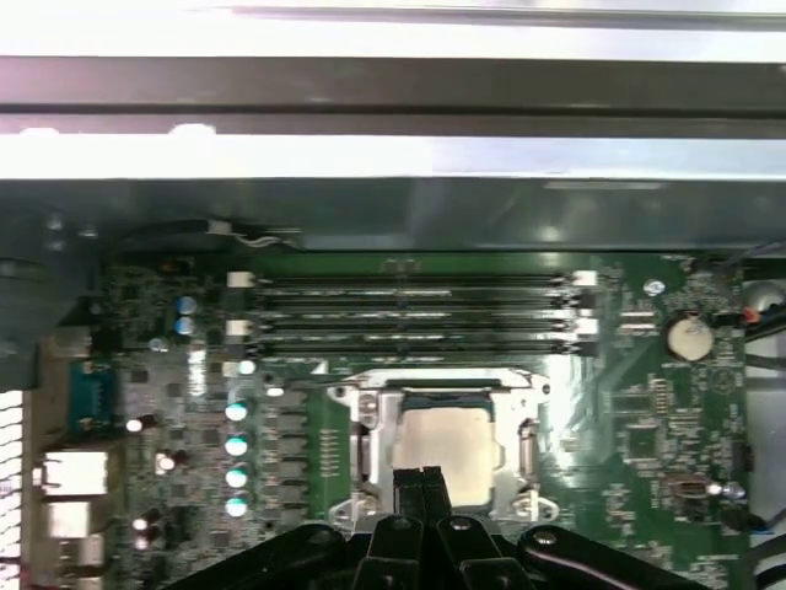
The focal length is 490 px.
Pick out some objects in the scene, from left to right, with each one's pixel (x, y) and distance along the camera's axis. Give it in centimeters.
1. silver cylindrical capacitor: [143, 422], 20.9 cm
2. silver cylindrical capacitor: [151, 516], 20.9 cm
3. green motherboard: [231, 373], 21.9 cm
4. black RAM slot: [310, 305], 22.0 cm
5. black RAM slot: [313, 327], 22.0 cm
6. black RAM slot: [392, 336], 22.1 cm
7. black RAM slot: [443, 316], 22.2 cm
8. black RAM slot: [491, 293], 22.3 cm
9. black RAM slot: [523, 280], 22.3 cm

